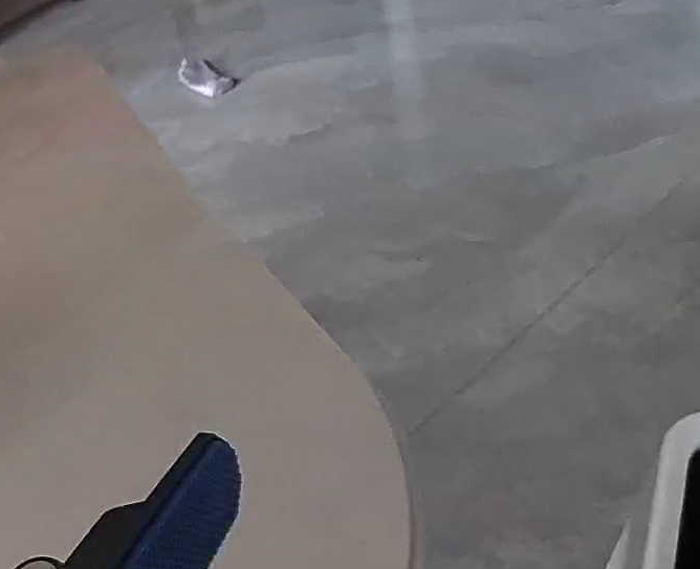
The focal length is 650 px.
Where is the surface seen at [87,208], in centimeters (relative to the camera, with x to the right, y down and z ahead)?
(-15.8, -4.3, 36.1)

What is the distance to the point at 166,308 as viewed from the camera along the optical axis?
11.16 inches

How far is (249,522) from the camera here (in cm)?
20.1

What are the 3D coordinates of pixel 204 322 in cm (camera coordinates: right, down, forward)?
(-6.3, 1.6, 27.2)

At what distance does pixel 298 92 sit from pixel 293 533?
1250 millimetres

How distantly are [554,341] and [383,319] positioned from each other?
0.713 ft

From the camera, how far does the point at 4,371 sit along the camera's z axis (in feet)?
0.905

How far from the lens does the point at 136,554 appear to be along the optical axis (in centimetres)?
8.0

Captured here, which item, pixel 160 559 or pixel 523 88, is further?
pixel 523 88

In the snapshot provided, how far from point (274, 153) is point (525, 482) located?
77.8cm

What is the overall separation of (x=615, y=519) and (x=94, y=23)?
7.640 ft

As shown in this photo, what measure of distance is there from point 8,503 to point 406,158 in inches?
36.65

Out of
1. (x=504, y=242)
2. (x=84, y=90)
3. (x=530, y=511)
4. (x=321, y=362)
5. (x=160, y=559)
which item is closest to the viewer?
(x=160, y=559)

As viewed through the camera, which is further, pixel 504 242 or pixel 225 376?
pixel 504 242

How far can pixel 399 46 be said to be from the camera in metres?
1.435

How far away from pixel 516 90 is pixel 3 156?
0.988m

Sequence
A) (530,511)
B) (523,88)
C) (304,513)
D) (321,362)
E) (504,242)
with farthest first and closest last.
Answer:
1. (523,88)
2. (504,242)
3. (530,511)
4. (321,362)
5. (304,513)

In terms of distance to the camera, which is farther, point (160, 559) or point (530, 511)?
point (530, 511)

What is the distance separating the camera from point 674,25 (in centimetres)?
133.1

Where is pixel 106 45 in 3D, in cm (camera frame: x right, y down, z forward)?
(-82.7, -75.1, 190.6)

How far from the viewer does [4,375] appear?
27.4 cm

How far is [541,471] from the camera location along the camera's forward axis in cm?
61.9

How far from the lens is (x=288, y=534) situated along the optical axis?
195mm
